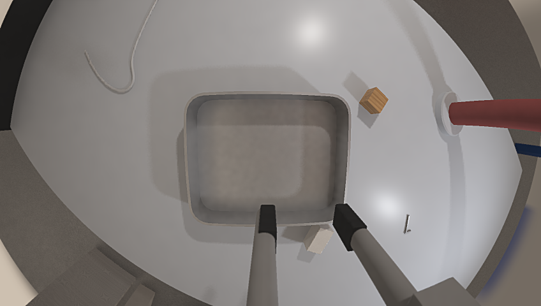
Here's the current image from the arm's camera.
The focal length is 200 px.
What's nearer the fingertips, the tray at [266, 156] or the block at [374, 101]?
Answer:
tray
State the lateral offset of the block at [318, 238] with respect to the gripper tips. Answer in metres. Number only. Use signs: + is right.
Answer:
+0.049
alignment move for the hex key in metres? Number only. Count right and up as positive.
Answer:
+0.245, -0.130
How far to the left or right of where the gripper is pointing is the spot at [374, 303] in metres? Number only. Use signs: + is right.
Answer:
+0.227
